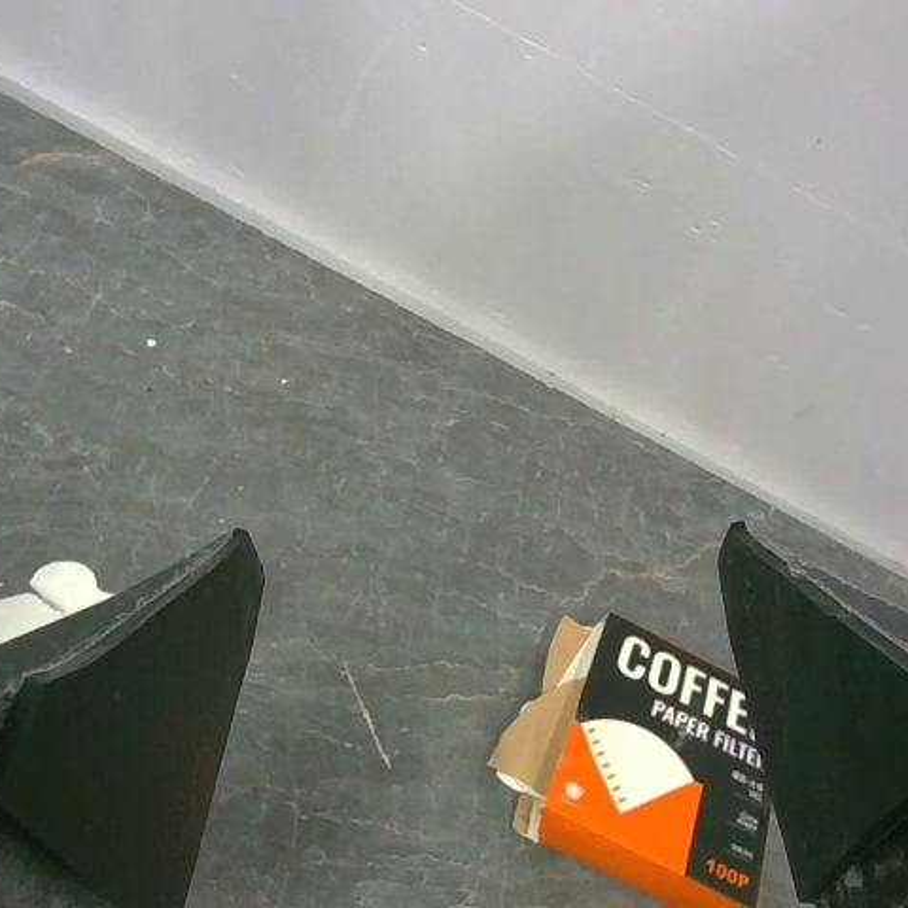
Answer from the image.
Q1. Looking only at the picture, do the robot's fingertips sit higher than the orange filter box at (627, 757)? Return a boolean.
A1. true

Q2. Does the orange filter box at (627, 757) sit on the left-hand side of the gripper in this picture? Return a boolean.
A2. false

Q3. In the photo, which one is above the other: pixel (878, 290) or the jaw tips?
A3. pixel (878, 290)

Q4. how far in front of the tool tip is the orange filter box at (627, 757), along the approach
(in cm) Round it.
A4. about 8 cm

